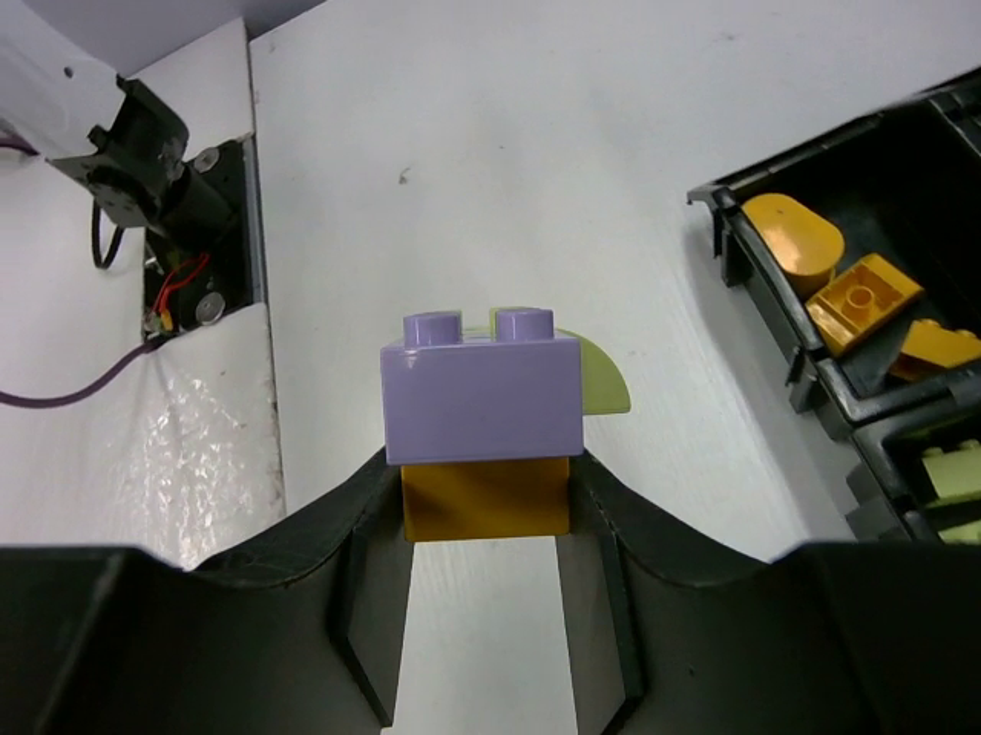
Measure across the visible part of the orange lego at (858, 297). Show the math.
Actual size ≈ 3.5 cm
Edges: (841, 275), (881, 326)
Apparent size = √((881 - 841)² + (326 - 275)²) = 65 px
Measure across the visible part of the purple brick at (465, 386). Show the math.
Actual size ≈ 3.1 cm
Edges: (384, 390), (580, 381)
Apparent size = √((580 - 384)² + (390 - 381)²) = 196 px
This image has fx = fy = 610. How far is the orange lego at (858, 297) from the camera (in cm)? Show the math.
Distance from the camera = focal length · actual size / apparent size = 610 · 3.5 / 65 = 32.8 cm
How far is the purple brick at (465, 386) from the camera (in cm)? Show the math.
Distance from the camera = focal length · actual size / apparent size = 610 · 3.1 / 196 = 9.6 cm
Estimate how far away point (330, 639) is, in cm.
6.9
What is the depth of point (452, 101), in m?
0.519
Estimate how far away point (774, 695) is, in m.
0.040
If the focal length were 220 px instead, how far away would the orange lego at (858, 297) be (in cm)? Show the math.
Distance from the camera = focal length · actual size / apparent size = 220 · 3.5 / 65 = 11.8 cm
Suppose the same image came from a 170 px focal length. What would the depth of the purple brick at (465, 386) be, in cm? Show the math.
Distance from the camera = focal length · actual size / apparent size = 170 · 3.1 / 196 = 2.7 cm
